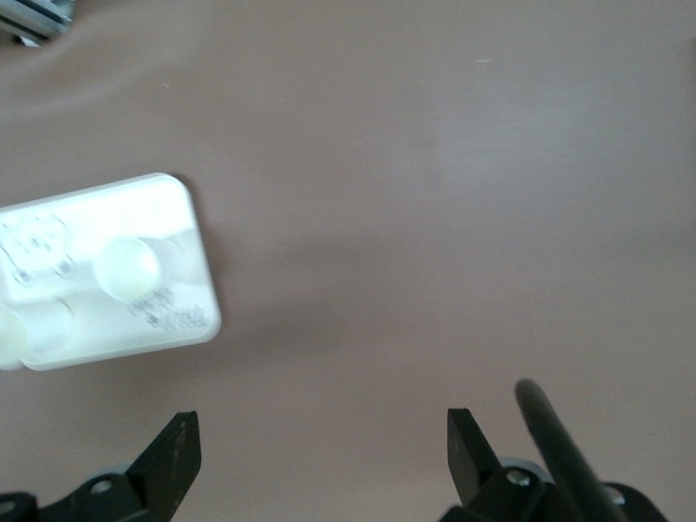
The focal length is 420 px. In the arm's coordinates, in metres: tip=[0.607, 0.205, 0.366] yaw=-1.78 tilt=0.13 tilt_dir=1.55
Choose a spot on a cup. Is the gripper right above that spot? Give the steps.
Cup: pixel (134, 265)
Going straight down, the gripper lands at: (377, 268)
Offset right in the image ≈ -0.284 m
Offset up in the image ≈ 0.012 m
Image right, in the arm's axes = (cos(yaw), sin(yaw)) = (cos(-1.78), sin(-1.78)) = (-0.208, -0.978)
Image up, in the arm's axes = (-sin(yaw), cos(yaw)) = (0.978, -0.208)
Move = offset right × image right + offset up × image up = -0.284 × (-0.208, -0.978) + 0.012 × (0.978, -0.208) = (0.071, 0.275) m
Goal = tip + move = (0.607, 0.205) + (0.071, 0.275) = (0.678, 0.480) m
Length of the move = √(0.071² + 0.275²) = 0.284 m
Lined up (within 0.02 m)? 0.284 ≥ 0.02, so no
